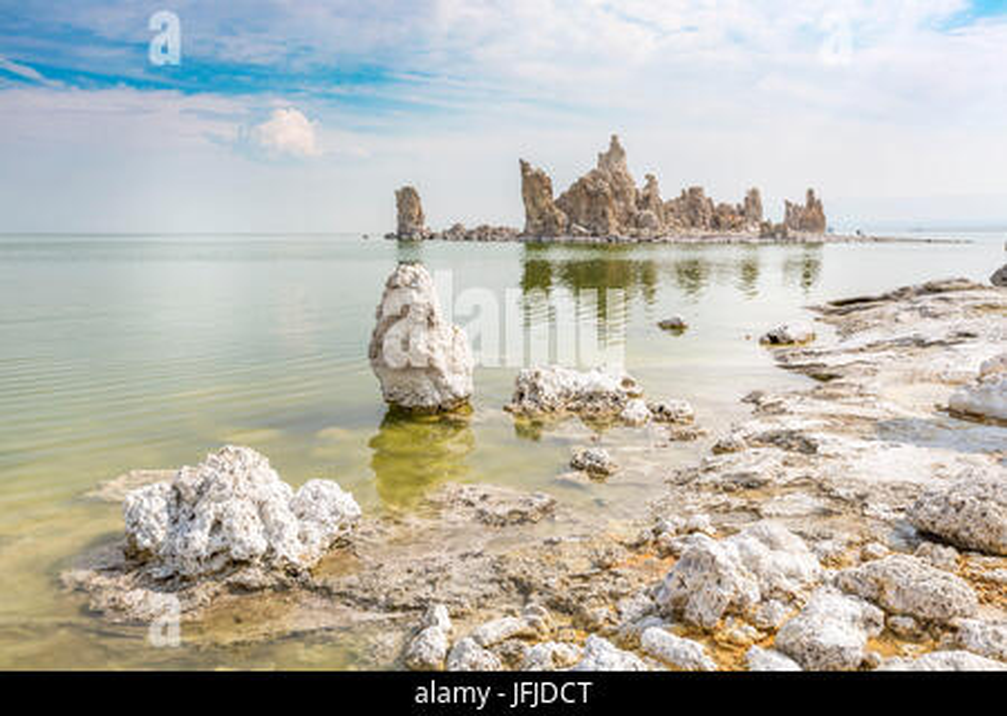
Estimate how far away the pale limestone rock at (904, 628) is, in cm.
513.9
